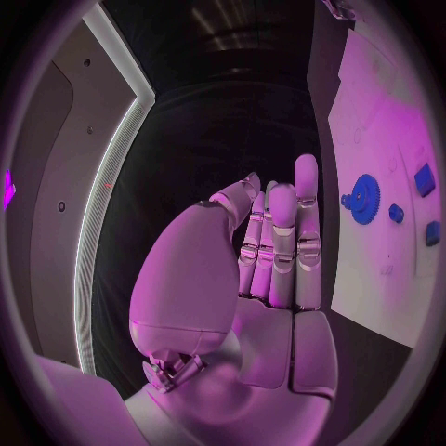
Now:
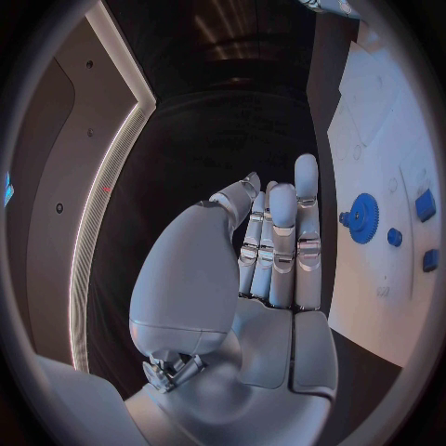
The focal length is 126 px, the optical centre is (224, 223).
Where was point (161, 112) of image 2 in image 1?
[160, 106]
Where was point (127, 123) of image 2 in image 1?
[127, 118]
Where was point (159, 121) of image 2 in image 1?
[158, 115]
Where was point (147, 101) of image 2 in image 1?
[146, 96]
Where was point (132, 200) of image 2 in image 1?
[134, 194]
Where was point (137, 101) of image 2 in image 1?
[135, 96]
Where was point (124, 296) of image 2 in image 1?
[128, 290]
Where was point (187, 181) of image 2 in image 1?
[188, 173]
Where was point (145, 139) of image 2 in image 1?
[145, 134]
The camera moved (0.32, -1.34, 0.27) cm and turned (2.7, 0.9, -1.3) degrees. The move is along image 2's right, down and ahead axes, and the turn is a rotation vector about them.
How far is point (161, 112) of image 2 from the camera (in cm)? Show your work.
Same point in image 1: (160, 106)
Lens distortion: too large to triangulate
Depth by eye: about 119.7 cm
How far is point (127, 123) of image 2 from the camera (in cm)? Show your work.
Same point in image 1: (127, 118)
Lens distortion: too large to triangulate
Depth by eye: about 106.7 cm
